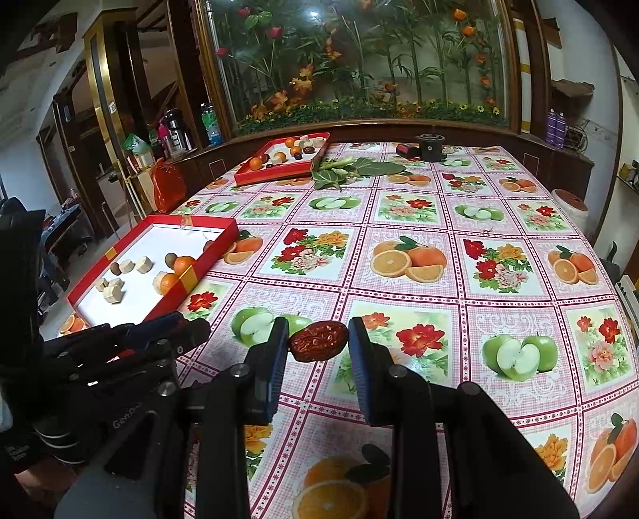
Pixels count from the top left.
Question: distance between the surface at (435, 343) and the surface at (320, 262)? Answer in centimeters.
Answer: 15.7 cm

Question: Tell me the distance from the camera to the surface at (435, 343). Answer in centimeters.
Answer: 18.3 cm

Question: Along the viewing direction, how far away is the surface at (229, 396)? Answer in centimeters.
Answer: 6.3 cm

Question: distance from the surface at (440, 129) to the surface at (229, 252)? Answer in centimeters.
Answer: 123.0 cm

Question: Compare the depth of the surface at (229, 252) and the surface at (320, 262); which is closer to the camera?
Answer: The surface at (320, 262)

